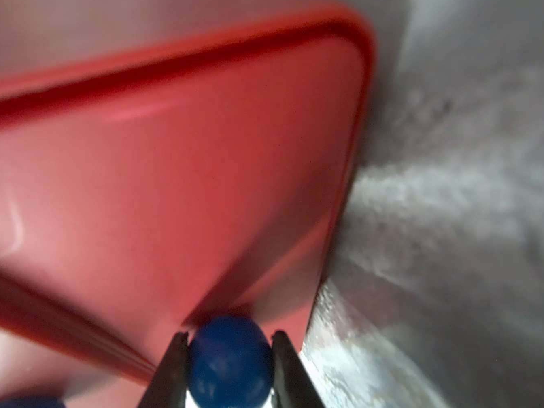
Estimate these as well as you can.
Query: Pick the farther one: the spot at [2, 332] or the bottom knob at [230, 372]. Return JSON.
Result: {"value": "bottom knob at [230, 372]"}
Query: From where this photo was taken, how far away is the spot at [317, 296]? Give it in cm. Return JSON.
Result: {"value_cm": 11.1}
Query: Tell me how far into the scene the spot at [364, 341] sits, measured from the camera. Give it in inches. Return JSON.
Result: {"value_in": 3.2}
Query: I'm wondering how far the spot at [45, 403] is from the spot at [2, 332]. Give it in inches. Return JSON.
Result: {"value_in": 1.9}
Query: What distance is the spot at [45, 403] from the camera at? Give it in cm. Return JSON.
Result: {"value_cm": 8.4}
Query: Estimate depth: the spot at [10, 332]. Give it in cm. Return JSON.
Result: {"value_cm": 5.5}
